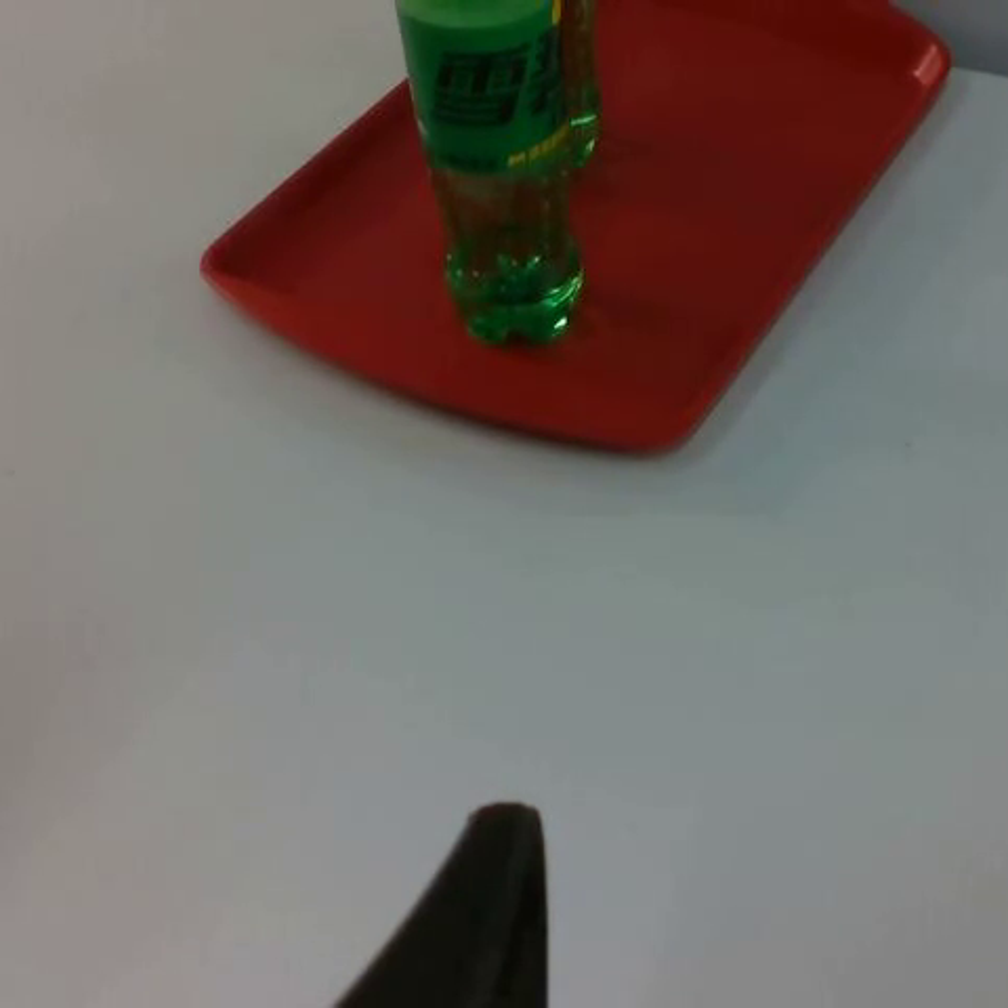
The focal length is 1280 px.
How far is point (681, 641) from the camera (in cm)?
47.0
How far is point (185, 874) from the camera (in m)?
0.419
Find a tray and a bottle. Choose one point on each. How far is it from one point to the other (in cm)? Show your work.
Tray: pixel (754, 114), depth ≈ 68.2 cm
Bottle: pixel (484, 57), depth ≈ 46.5 cm
Gap across the image ≈ 13.4 cm
Depth gap = 68.2 − 46.5 = 21.7 cm
Total distance = √(gap across the image² + depth gap²) = √(13.4² + 21.7²) = 25.5 cm
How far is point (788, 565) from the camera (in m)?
0.491
